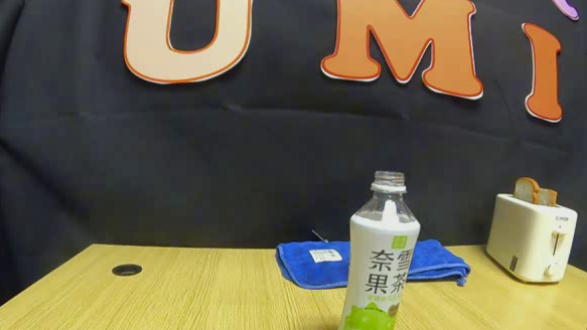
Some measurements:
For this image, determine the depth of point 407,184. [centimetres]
75.6 centimetres

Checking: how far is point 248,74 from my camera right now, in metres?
0.676 metres

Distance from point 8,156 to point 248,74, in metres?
0.645 metres

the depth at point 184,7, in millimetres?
647 millimetres

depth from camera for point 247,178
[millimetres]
693 millimetres

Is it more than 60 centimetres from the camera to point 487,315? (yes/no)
No

